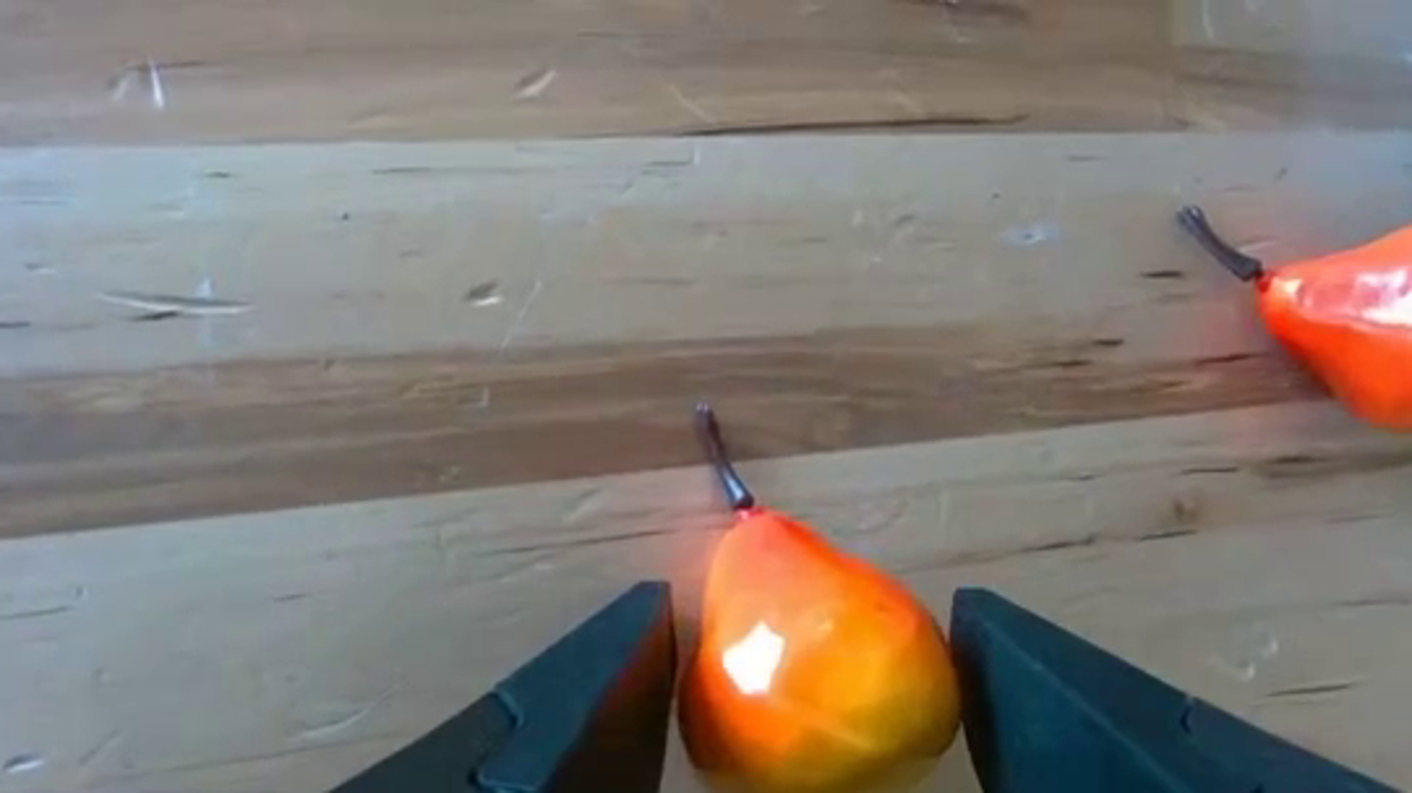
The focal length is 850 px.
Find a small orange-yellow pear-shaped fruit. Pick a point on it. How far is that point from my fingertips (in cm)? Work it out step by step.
Where the fingertips would meet: at (806, 624), depth ≈ 11.0 cm
Small orange-yellow pear-shaped fruit: at (818, 663), depth ≈ 8.7 cm
Forward = object depth - fingertip depth = 8.7 - 11.0 = -2.3 cm
Right of the fingertips ≈ -0.1 cm
Down from the fingertips ≈ 0.0 cm
Straight-line distance = sqrt(forward^2 + right^2 + down^2) = sqrt((-2.3)^2 + (-0.1)^2 + 0.0^2) = 2.3 cm
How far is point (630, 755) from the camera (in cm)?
7.9
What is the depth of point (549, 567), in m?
0.106
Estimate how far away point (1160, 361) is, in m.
0.127
